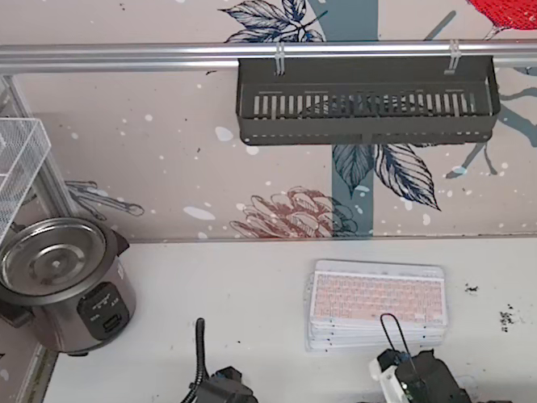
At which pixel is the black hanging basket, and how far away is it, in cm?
(280, 101), 95.7 cm
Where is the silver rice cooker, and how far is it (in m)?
(63, 278), 1.006 m
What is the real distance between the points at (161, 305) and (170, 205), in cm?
22.2
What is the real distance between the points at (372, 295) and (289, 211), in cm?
27.5
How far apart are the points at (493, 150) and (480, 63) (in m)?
0.222
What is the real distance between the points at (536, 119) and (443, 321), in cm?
40.8
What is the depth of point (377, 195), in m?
1.207
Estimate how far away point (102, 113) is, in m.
1.051
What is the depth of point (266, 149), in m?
1.123
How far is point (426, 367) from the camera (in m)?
0.739
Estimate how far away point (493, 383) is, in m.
0.993
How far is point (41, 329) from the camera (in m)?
1.009
